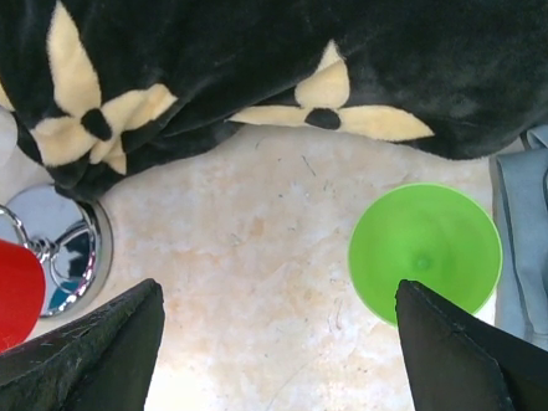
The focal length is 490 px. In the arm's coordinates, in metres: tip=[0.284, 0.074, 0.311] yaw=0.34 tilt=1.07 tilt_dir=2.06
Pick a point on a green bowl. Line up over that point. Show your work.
Green bowl: at (425, 234)
Spot straight below the gripper: (370, 304)
Error right in the picture: about 0.046 m
Error up in the picture: about 0.037 m
Picture right, in the arm's axes = (cos(yaw), sin(yaw)) = (cos(0.34), sin(0.34)) = (0.943, 0.333)
Picture up, in the arm's axes = (-sin(yaw), cos(yaw)) = (-0.333, 0.943)
Move = error right * picture right + error up * picture up = 0.046 * (0.943, 0.333) + 0.037 * (-0.333, 0.943) = (0.031, 0.050) m
Target = tip + move = (0.284, 0.074) + (0.031, 0.050) = (0.315, 0.124) m
Distance to move = sqrt(0.031^2 + 0.050^2) = 0.059 m
Lined up already (within 0.02 m)? 0.059 >= 0.02, so no
